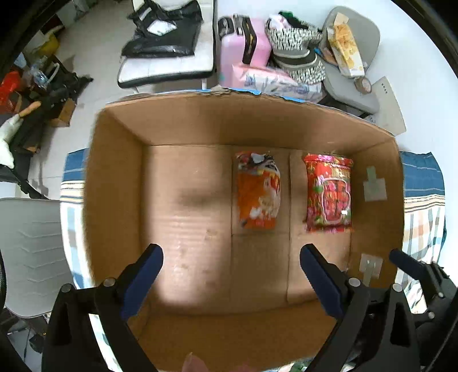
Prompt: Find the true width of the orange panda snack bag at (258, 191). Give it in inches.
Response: About 1.8 inches, judging by the image.

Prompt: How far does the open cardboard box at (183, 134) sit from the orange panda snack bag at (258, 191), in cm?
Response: approx 10.2 centimetres

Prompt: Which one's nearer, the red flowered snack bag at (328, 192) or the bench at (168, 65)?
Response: the red flowered snack bag

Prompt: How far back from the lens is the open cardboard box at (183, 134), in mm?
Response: Approximately 182 millimetres.

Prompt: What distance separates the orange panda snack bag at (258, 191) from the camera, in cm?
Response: The camera is 17.6 centimetres from the orange panda snack bag at (258, 191).

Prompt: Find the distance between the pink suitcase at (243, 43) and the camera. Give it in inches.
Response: Maybe 20.6 inches.

